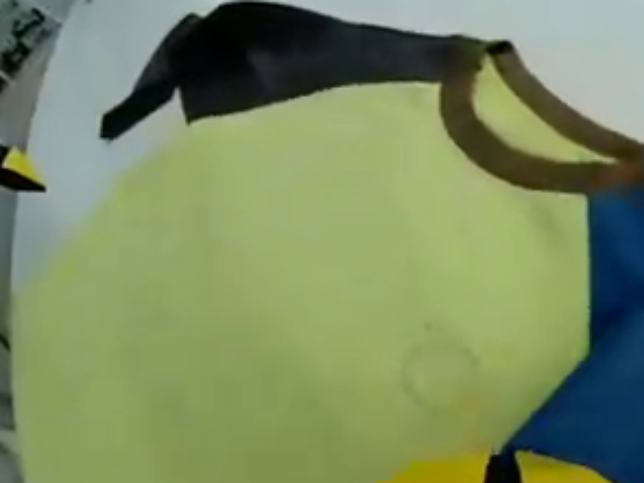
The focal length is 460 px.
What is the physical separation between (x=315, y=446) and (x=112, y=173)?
0.960 feet

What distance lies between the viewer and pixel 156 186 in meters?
0.314

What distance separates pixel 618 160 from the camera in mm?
181

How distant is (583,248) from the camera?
16.9 cm

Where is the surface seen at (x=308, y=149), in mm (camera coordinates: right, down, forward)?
(-9, -52, 267)

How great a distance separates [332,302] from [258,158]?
11.6cm

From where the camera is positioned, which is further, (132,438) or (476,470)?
(132,438)

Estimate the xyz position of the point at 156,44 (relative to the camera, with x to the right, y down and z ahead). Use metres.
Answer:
(-0.209, -0.216, 0.484)

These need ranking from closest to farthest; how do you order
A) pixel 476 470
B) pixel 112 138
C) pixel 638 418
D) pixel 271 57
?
pixel 476 470 < pixel 638 418 < pixel 271 57 < pixel 112 138

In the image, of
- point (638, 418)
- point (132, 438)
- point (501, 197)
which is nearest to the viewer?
point (638, 418)

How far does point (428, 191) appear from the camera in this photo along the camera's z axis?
216 mm

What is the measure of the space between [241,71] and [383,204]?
0.193 meters

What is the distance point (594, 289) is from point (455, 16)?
0.751 feet

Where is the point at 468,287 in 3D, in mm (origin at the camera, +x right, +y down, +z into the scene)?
(60, 19, 183)

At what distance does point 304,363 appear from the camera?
0.199 m

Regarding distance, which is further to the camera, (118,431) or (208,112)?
(208,112)

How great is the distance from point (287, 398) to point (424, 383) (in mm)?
62

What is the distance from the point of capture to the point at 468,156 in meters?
0.218

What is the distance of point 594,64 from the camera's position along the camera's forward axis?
223mm

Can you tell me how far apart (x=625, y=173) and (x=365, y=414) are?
0.157 m

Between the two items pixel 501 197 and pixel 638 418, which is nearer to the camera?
pixel 638 418

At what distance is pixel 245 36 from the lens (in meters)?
0.355

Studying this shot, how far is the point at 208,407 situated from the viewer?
210mm
